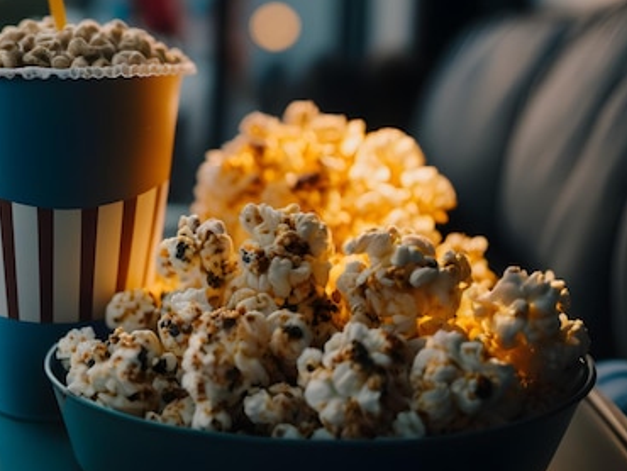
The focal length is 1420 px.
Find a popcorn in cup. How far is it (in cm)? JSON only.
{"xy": [56, 185], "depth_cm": 52.0}
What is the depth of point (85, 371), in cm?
46.9
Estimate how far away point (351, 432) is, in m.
0.427
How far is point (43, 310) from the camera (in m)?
0.531
